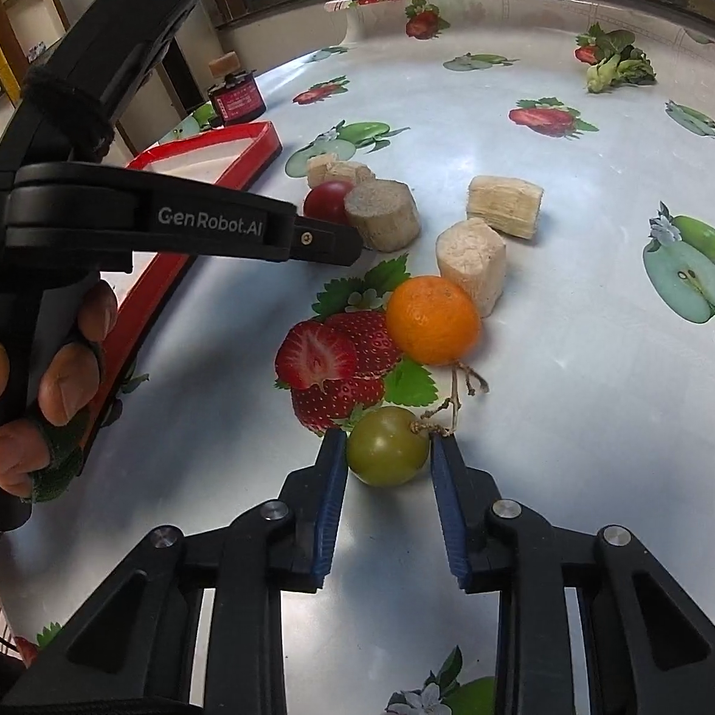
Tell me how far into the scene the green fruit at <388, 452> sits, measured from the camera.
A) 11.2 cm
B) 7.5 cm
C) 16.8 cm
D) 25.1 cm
A)
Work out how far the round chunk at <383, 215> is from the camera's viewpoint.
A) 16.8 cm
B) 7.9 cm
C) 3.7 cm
A)
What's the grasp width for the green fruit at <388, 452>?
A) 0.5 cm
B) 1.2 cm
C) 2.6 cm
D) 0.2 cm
C)
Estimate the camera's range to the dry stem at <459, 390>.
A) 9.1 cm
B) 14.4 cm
B)
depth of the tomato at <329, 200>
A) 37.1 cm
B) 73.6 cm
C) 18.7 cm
C)
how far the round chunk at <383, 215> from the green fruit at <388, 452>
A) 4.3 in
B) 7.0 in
A)
